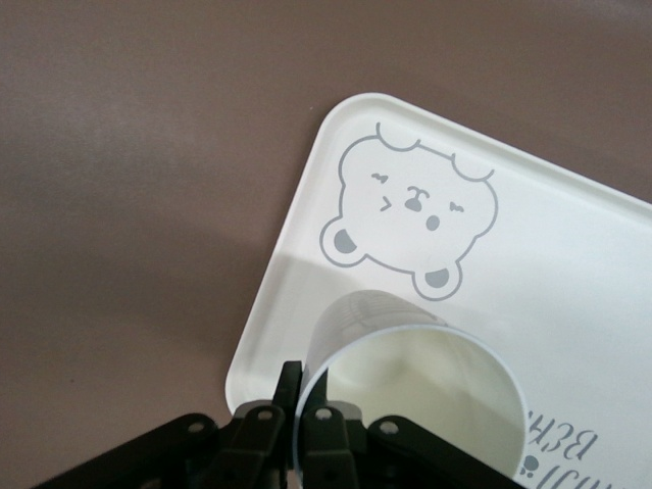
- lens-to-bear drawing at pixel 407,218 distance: 24.6 centimetres
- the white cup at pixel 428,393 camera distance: 18.9 centimetres
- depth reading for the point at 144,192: 24.4 centimetres
